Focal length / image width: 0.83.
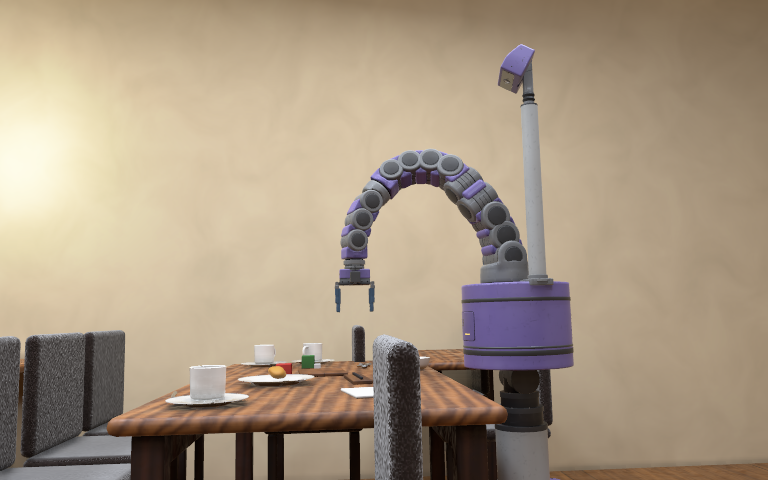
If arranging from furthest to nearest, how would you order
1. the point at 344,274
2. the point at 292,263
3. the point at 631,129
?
the point at 631,129 → the point at 292,263 → the point at 344,274

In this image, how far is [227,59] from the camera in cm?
400.1

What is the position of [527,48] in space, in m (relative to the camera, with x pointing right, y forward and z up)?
(0.437, 1.960, 0.583)

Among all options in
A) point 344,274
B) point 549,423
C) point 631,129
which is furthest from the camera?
point 631,129

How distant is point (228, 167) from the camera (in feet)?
12.864

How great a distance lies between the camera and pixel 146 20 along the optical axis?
3993 millimetres

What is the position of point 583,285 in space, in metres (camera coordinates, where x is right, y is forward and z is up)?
(1.237, 3.994, -0.282)

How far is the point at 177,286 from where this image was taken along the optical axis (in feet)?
12.514

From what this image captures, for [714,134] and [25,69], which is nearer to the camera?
[25,69]

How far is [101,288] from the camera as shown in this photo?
3.781 metres

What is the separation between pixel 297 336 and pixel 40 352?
1.759 meters

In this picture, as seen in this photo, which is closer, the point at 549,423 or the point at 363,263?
the point at 363,263

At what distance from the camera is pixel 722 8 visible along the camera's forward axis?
428.8 centimetres

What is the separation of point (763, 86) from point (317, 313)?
10.705 ft

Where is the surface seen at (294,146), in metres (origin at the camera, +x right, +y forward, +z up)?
(-0.551, 3.966, 0.576)

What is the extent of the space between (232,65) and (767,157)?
3.479 meters

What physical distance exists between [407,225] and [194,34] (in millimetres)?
1778

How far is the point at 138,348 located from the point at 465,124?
239.4cm

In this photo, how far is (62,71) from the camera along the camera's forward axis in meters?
3.917

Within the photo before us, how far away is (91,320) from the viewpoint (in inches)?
147.85

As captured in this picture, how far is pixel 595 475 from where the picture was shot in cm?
372.6

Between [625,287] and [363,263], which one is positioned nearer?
[363,263]

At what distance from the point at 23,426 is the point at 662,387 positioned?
11.273ft
